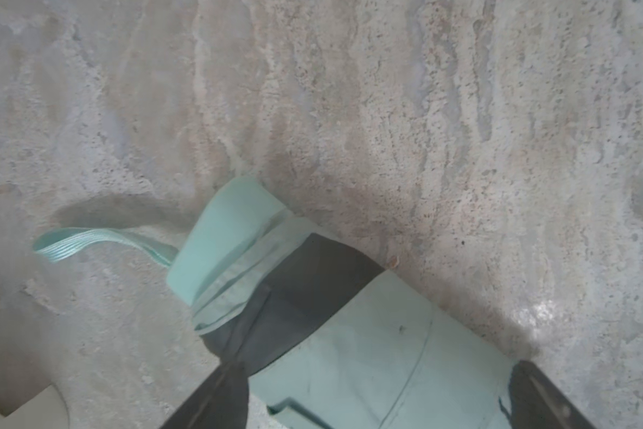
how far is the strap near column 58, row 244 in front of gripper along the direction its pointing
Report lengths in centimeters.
6.8 centimeters
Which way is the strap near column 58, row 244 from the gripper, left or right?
left
